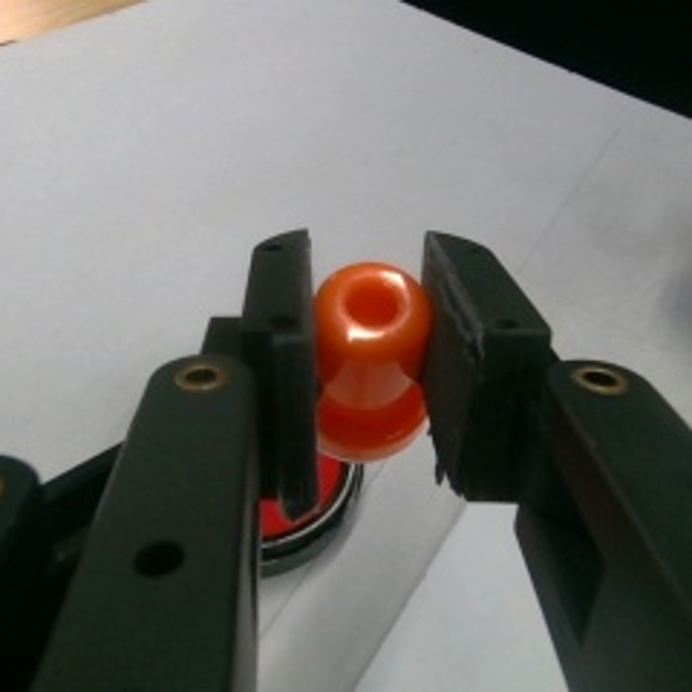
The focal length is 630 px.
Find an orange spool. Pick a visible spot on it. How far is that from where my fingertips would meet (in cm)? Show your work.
Where the fingertips would meet: at (350, 319), depth ≈ 10.8 cm
Orange spool: at (370, 301), depth ≈ 10.2 cm
Forward = object depth - fingertip depth = 10.2 - 10.8 = -0.6 cm
Right of the fingertips ≈ 0.3 cm
Down from the fingertips ≈ -0.3 cm
Distance = sqrt(forward^2 + right^2 + down^2) = sqrt((-0.6)^2 + 0.3^2 + (-0.3)^2) = 0.7 cm
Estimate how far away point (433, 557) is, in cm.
18.1
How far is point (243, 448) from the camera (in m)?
0.06
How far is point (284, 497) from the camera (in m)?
0.09
